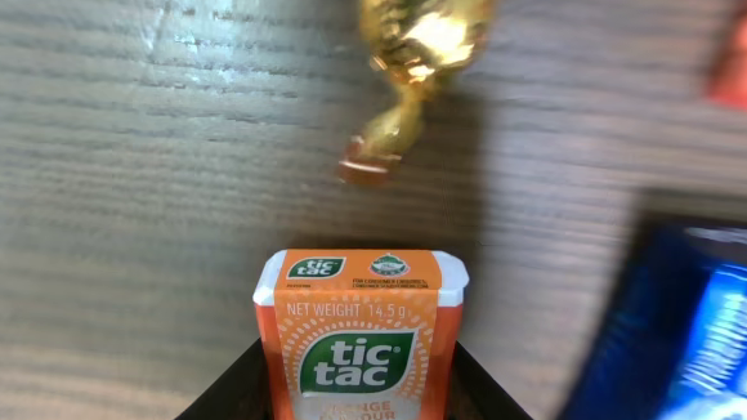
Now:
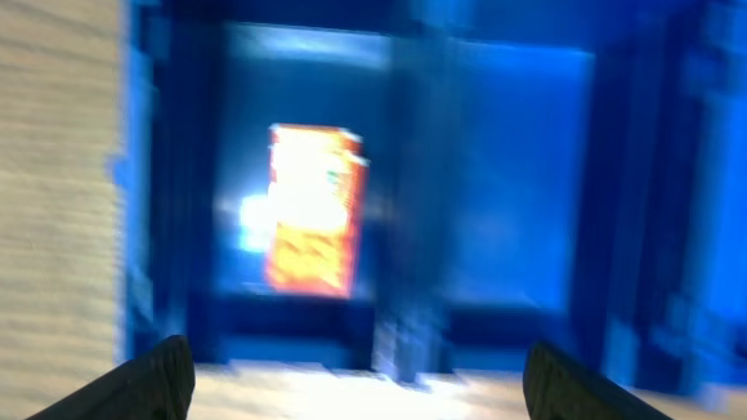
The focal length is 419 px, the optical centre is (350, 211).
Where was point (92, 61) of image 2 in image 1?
out of view
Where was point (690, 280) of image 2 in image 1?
out of view
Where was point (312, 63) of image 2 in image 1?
out of view
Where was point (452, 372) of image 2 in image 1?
out of view
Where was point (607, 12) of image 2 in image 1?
out of view
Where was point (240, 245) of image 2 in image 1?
out of view
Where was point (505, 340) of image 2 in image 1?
out of view
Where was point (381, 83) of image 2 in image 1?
out of view
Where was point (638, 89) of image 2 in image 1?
out of view
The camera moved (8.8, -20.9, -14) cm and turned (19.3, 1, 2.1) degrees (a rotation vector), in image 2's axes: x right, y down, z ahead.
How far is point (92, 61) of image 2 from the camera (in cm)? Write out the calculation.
Same point in image 1: out of view, so can't triangulate
Depth by eye ≈ 20.5 cm
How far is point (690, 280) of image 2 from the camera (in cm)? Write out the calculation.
Same point in image 1: out of view, so can't triangulate
Depth by eye ≈ 14.7 cm
